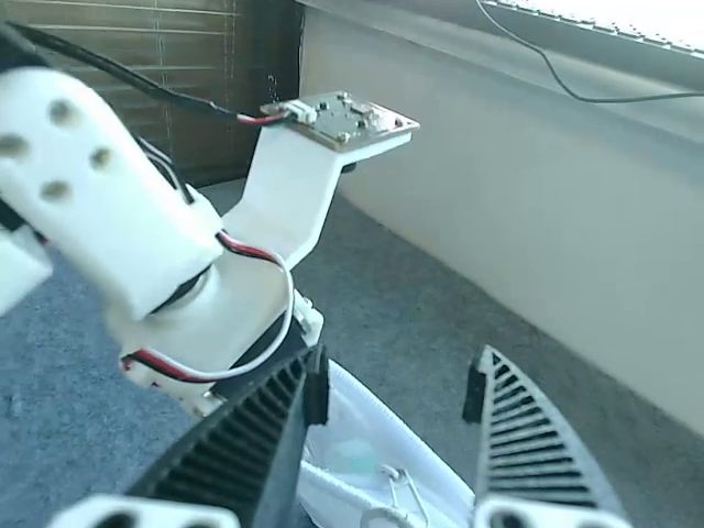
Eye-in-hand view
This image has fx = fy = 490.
What's the range from the camera to the pale wall near <528, 187>? (Unit: cm)
48.8 centimetres

What's the range from the camera to the spot at pixel <373, 158>? (Unit: cm)
63.5 centimetres

What's the range from the camera to the spot at pixel <220, 497>? (Unit: cm)
8.1 centimetres

What's the range from the camera to the spot at pixel <6, 457>? (Unit: cm)
34.7 centimetres

What's the range from the camera to the spot at pixel <558, 44>? (Unit: cm)
39.3 centimetres

What's the range from the camera to the spot at pixel <69, 355>? (Unit: cm)
42.3 centimetres

How far does the spot at pixel <684, 266> lie from the point of view of this shot? (Unit: cm)
40.9 centimetres

